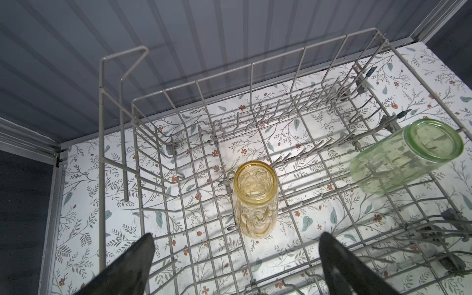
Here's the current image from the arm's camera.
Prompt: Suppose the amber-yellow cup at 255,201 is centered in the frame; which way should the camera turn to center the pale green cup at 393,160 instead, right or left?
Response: right

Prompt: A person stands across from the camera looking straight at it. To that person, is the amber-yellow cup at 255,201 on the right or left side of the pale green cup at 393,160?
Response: right

